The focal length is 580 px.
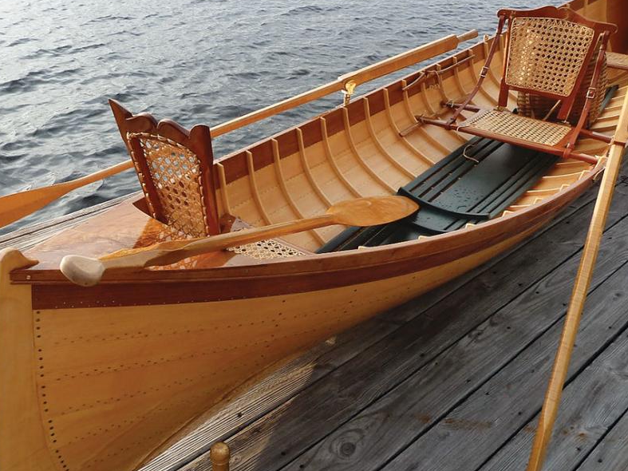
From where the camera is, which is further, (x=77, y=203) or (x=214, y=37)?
(x=214, y=37)

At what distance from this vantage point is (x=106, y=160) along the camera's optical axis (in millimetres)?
7761

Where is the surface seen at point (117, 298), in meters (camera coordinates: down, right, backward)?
(0.22, -0.69, -2.00)

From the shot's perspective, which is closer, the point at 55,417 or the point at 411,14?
the point at 55,417

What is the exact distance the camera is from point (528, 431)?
3.00 meters

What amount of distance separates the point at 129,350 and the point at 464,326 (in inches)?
85.6

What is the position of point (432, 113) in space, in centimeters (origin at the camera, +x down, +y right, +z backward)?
(-105, 101, -514)

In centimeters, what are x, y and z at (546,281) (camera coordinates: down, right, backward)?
(30, 153, -401)

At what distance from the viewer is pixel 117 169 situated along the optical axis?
360 centimetres

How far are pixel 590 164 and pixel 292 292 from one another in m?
2.95

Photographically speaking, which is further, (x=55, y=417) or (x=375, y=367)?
(x=375, y=367)

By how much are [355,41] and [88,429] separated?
11.5 metres

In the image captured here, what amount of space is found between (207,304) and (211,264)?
17 cm

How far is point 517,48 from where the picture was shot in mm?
4896

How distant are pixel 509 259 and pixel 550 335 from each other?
2.45 ft

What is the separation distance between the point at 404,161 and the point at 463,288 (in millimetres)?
1193

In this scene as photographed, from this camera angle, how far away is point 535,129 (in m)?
4.68

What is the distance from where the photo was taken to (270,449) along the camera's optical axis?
2.82 metres

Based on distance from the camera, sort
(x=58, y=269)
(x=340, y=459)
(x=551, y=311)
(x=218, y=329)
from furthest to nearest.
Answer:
(x=551, y=311)
(x=340, y=459)
(x=218, y=329)
(x=58, y=269)

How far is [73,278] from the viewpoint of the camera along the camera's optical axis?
1.67m

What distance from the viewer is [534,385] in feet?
10.7

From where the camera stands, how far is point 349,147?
4395 mm

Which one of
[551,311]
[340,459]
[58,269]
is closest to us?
[58,269]
